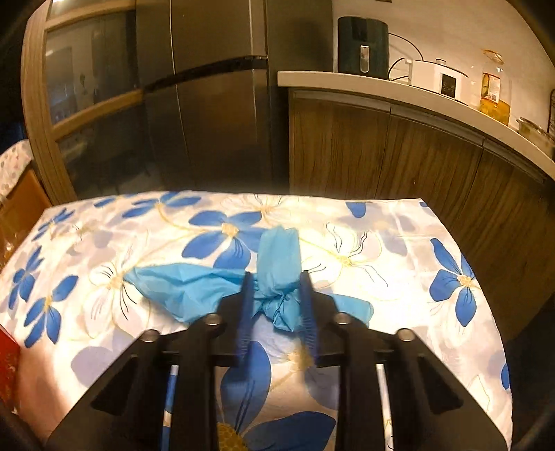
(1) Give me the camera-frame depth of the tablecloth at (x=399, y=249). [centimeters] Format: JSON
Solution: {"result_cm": 19.5}
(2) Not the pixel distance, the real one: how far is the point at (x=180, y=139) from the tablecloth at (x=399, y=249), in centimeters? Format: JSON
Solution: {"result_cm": 87.5}
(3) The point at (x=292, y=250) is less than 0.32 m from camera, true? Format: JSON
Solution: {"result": true}
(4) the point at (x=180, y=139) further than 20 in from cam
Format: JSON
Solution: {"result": true}
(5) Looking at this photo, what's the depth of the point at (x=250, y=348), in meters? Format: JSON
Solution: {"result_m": 0.114}
